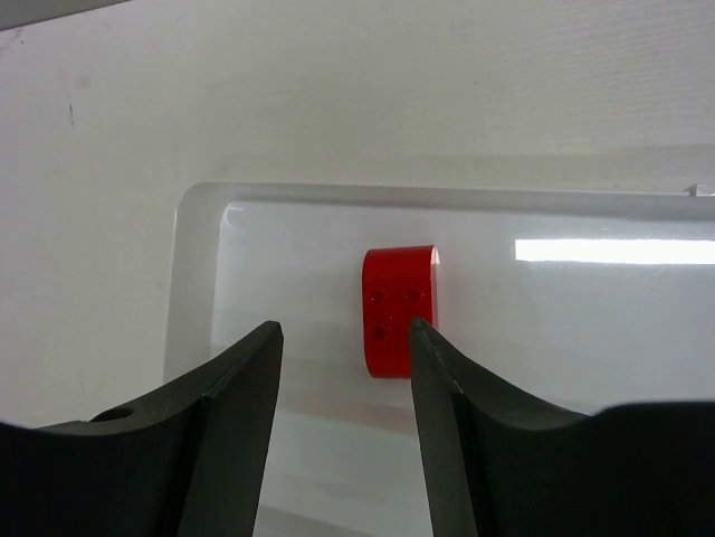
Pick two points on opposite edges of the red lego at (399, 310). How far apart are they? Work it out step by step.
Actual size: about 5.8 cm
Endpoints: (399, 248), (399, 377)
Apparent size = 377 - 248 = 129 px
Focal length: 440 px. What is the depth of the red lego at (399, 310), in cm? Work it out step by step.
Distance from the camera = focal length * actual size / apparent size = 440 * 5.8 / 129 = 19.8 cm
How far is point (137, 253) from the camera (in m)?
0.262
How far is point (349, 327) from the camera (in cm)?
22.0
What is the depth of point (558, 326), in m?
0.193
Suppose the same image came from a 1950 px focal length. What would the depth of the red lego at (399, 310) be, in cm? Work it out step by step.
Distance from the camera = focal length * actual size / apparent size = 1950 * 5.8 / 129 = 87.7 cm
